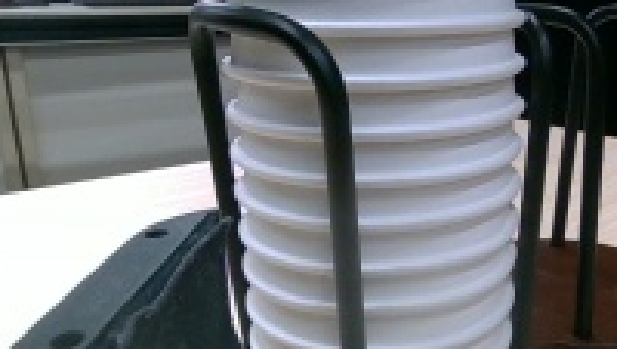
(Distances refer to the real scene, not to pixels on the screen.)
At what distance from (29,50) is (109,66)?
0.146 m

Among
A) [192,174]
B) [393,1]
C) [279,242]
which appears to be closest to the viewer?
[393,1]

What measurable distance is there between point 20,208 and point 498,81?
37.1cm

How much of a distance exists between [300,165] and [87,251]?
239 mm

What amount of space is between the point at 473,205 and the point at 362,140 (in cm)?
3.6

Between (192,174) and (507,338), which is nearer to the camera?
(507,338)

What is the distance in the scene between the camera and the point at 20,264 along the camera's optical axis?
1.198 feet

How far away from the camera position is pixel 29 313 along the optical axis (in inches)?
12.17

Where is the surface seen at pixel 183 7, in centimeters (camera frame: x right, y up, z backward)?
(-23.6, 32.4, -138.0)

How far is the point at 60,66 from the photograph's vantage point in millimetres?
1438

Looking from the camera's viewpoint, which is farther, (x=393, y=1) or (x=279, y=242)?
(x=279, y=242)

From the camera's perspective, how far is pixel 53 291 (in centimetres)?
33.0

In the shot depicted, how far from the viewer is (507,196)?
0.184 meters

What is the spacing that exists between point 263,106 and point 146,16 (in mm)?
1212

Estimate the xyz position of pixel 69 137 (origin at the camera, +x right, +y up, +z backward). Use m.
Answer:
(-0.482, 0.074, -1.478)

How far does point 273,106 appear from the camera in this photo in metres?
0.175

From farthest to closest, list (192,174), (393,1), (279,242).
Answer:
1. (192,174)
2. (279,242)
3. (393,1)

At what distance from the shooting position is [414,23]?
0.510ft

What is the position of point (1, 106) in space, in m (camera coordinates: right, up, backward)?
(-0.580, 0.128, -1.405)

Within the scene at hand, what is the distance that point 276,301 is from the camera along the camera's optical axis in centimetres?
19.1

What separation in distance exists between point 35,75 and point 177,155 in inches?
12.67

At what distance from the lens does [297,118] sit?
0.556 ft

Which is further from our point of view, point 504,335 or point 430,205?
point 504,335
